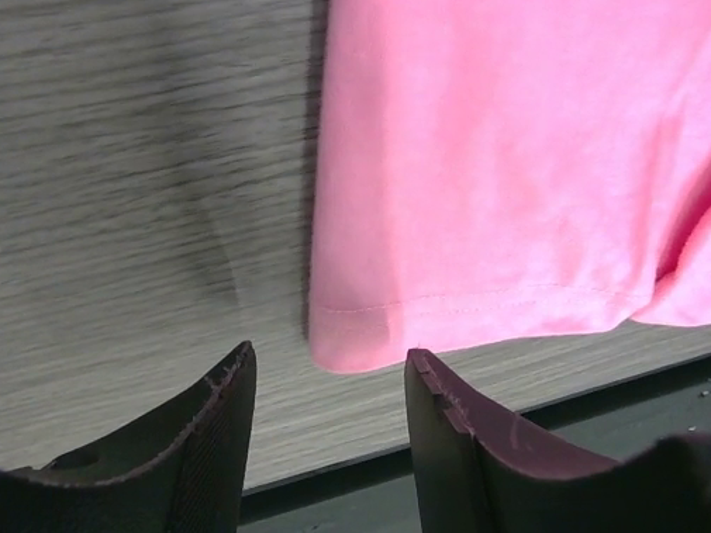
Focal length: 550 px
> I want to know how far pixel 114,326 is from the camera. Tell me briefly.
The z-distance from the camera to pixel 114,326 is 14.7 centimetres.
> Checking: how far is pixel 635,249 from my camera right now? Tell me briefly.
Pixel 635,249 sits 17.8 centimetres from the camera.
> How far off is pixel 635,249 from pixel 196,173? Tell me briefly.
The Euclidean distance from pixel 196,173 to pixel 635,249 measures 13.7 centimetres.
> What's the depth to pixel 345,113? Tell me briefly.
Along the camera's viewing axis, pixel 345,113 is 13.1 centimetres out.
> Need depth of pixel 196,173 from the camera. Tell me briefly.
The range from the camera to pixel 196,173 is 13.1 centimetres.
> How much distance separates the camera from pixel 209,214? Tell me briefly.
Pixel 209,214 is at a depth of 13.7 centimetres.
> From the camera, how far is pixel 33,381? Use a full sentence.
From the look of it, pixel 33,381 is 14.8 centimetres from the camera.
